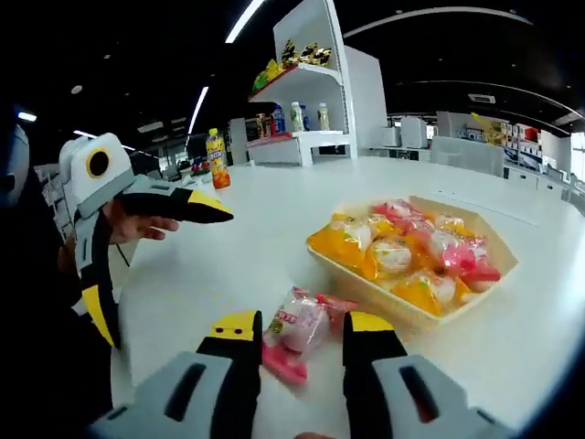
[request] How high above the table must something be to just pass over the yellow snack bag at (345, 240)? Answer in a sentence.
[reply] The top of the yellow snack bag at (345, 240) is 4.6 cm above the table.
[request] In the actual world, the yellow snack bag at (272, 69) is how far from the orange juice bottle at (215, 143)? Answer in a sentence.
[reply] The yellow snack bag at (272, 69) and the orange juice bottle at (215, 143) sit about 75.6 cm from each other.
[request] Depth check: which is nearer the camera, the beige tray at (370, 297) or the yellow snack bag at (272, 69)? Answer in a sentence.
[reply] Of the beige tray at (370, 297) and the yellow snack bag at (272, 69), the lower depth value goes to the beige tray.
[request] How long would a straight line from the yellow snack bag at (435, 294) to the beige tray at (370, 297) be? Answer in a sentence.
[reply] A straight line from the yellow snack bag at (435, 294) to the beige tray at (370, 297) would be 4.4 cm long.
